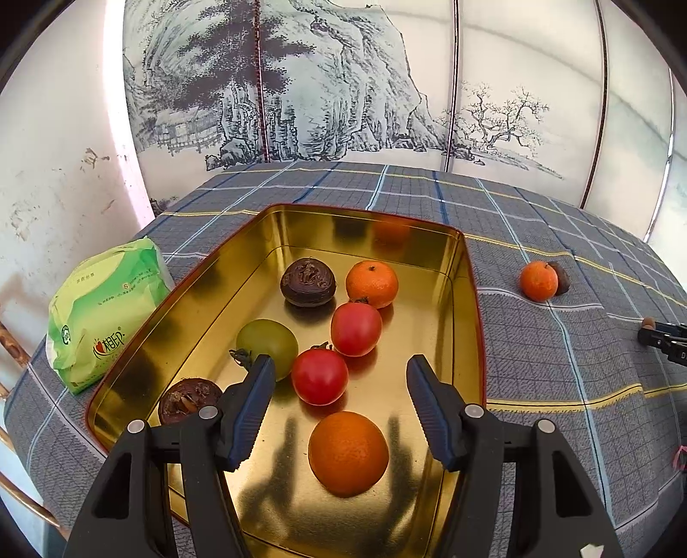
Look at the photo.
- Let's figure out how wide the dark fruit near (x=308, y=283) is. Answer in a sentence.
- A gripper closing on the dark fruit near (x=308, y=283) needs an opening of about 4.1 cm.
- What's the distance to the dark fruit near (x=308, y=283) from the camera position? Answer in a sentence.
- The dark fruit near (x=308, y=283) has a depth from the camera of 18.9 cm.
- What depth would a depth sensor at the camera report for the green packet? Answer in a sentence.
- From the lens, the green packet is about 15.1 cm away.
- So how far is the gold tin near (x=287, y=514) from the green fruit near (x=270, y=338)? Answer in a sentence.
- The real-world distance between the gold tin near (x=287, y=514) and the green fruit near (x=270, y=338) is approximately 9.6 cm.
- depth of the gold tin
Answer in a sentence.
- In camera coordinates, the gold tin has a depth of 9.3 cm.
